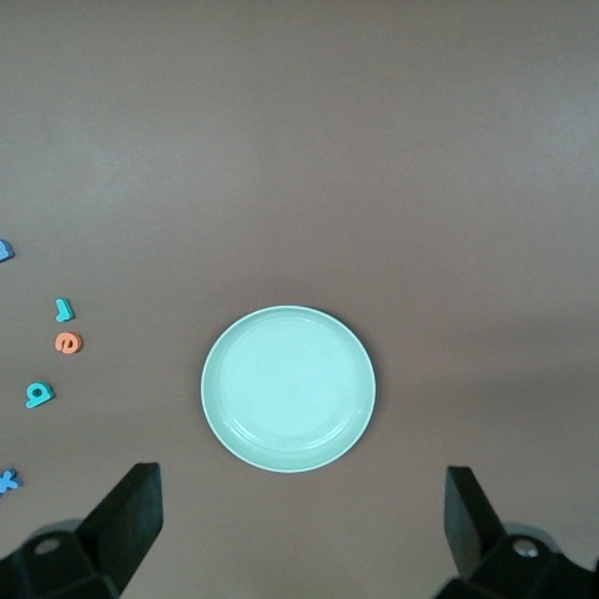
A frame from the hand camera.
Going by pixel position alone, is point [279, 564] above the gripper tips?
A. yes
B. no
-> B.
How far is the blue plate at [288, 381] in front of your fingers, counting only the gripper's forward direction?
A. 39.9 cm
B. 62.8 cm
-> A.
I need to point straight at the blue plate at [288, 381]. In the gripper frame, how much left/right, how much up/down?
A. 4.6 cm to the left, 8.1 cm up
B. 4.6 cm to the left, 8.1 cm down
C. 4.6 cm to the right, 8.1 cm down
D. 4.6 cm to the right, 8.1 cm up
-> B.
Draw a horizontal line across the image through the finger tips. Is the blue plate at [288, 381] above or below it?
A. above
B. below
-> A.
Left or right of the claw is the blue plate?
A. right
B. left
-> B.
